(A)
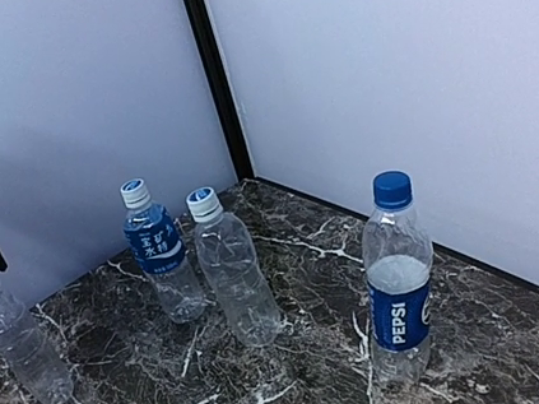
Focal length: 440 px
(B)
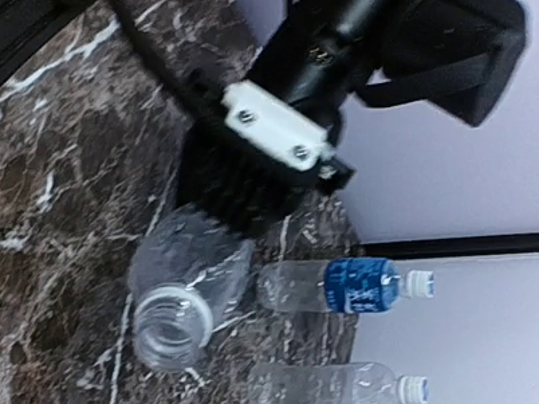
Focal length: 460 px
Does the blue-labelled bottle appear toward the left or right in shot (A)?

Left.

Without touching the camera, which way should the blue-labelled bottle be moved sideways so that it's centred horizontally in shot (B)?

Left.

